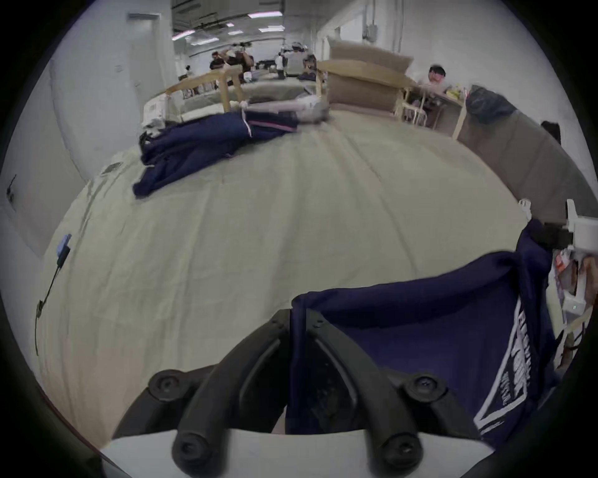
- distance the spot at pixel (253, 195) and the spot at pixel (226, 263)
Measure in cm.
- About 11.2 centimeters
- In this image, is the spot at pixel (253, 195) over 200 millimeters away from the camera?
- Yes
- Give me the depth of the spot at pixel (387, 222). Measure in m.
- About 0.221 meters
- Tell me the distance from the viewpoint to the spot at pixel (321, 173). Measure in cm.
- About 28.1 centimeters
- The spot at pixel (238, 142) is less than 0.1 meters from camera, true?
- No
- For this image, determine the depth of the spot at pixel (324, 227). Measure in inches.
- About 8.4 inches
